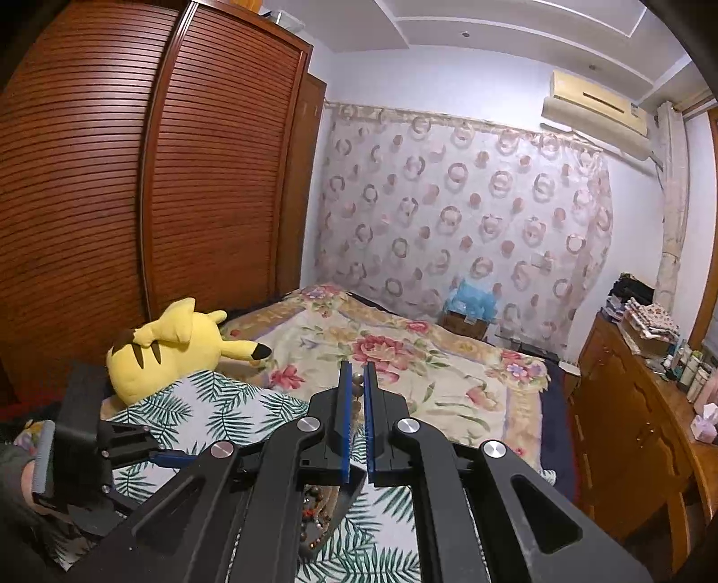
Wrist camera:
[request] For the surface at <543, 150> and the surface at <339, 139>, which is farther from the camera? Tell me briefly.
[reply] the surface at <339, 139>
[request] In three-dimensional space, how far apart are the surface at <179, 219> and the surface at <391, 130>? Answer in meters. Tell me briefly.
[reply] 1.7 m
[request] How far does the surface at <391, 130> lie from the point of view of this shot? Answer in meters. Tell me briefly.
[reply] 1.8 m or so.
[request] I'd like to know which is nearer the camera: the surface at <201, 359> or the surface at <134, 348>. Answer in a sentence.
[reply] The surface at <134, 348> is closer.
